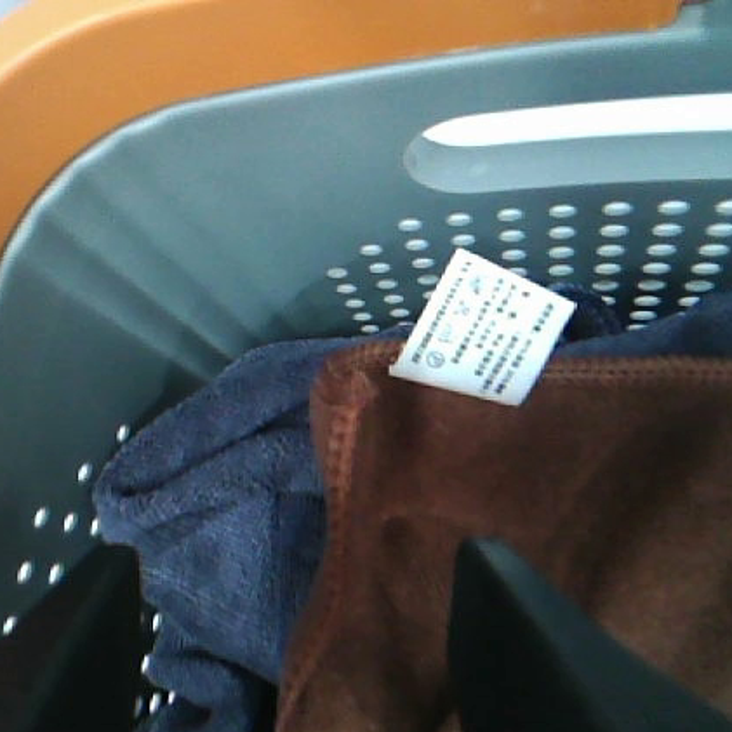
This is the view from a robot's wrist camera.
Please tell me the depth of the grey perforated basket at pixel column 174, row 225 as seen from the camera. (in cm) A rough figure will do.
Roughly 17 cm.
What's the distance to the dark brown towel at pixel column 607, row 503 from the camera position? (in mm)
Roughly 178 mm.
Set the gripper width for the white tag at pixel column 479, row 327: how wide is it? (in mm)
Roughly 28 mm.
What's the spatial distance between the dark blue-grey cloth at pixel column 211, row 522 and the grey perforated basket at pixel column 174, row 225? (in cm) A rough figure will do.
Roughly 7 cm.
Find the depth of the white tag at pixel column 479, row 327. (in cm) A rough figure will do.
Roughly 18 cm.
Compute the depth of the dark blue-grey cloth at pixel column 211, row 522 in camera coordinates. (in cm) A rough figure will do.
Roughly 19 cm.
